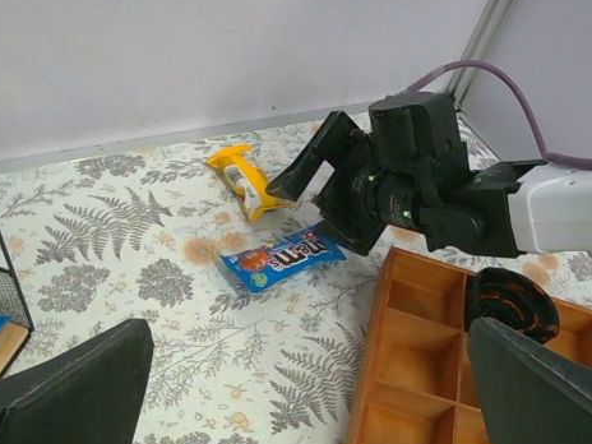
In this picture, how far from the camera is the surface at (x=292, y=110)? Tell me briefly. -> I'd estimate 83.9 centimetres.
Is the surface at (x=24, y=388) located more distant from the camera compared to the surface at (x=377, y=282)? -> no
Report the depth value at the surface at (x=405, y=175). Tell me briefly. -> Depth: 47.6 centimetres.
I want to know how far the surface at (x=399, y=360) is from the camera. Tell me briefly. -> 57.0 centimetres from the camera.
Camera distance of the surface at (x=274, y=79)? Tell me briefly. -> Depth: 78.1 centimetres.
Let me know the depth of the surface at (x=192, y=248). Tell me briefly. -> 62.6 centimetres, roughly.
